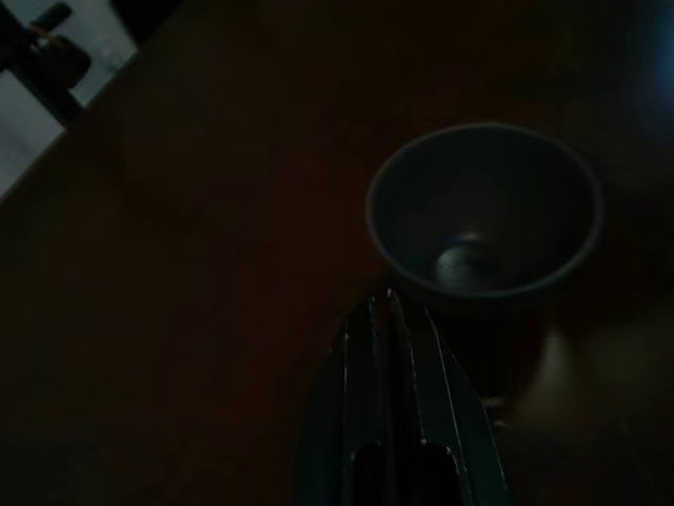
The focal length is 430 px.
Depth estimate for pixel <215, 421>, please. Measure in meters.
Pixel <215, 421> sits about 0.206 m away.

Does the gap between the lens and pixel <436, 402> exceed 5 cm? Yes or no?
Yes.

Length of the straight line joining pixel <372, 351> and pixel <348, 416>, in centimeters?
I'd say 1.2 cm.

